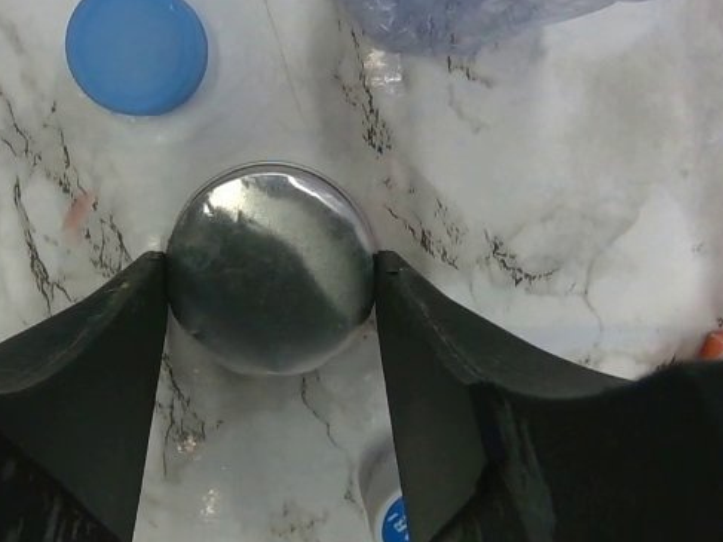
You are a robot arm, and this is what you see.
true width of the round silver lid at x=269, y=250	4.9 centimetres.
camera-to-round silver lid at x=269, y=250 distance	13.7 centimetres.
